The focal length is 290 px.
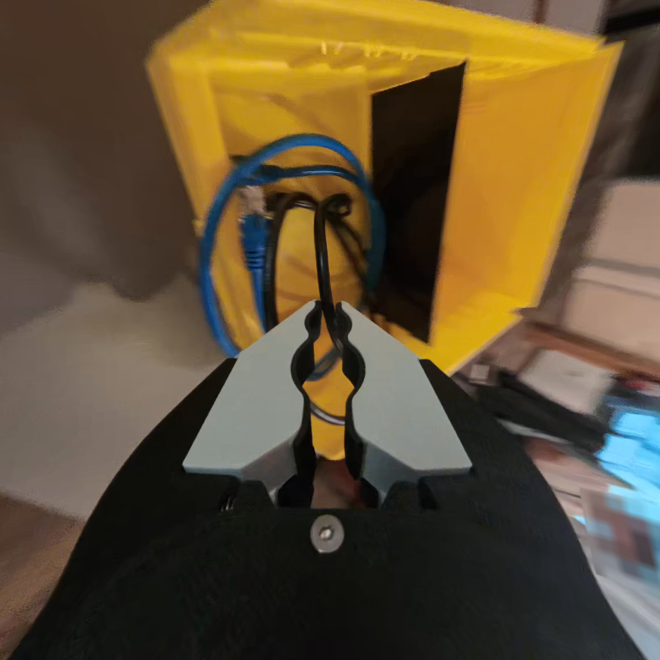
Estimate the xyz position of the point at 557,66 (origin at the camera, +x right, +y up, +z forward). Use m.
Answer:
(0.171, 0.198, 0.221)

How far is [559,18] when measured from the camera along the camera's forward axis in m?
0.32

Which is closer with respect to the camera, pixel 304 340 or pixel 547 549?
pixel 547 549

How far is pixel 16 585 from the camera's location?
0.89 meters

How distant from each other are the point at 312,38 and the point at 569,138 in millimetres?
247

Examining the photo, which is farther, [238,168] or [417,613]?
[238,168]

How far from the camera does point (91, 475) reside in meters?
0.20

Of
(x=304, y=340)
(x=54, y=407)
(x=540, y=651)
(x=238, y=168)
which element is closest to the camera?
(x=540, y=651)

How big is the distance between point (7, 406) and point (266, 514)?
0.644ft

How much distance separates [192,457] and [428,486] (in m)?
0.05

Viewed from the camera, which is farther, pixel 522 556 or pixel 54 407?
pixel 54 407

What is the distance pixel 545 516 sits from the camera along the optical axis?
56 mm

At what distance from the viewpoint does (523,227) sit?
11.44 inches

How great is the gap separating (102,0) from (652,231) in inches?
177.78

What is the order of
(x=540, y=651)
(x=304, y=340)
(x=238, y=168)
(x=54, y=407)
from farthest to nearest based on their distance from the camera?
1. (x=54, y=407)
2. (x=238, y=168)
3. (x=304, y=340)
4. (x=540, y=651)

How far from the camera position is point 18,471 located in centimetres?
17.6

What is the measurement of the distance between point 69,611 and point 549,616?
71mm

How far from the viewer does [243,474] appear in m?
0.06

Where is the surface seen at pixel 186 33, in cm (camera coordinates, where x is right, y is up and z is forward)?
(-4.7, 9.7, 9.5)

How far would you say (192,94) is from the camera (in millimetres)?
113

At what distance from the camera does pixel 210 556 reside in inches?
1.87

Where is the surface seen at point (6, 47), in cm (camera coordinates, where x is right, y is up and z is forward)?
(-12.5, 11.0, 11.4)

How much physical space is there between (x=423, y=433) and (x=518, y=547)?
0.086 feet
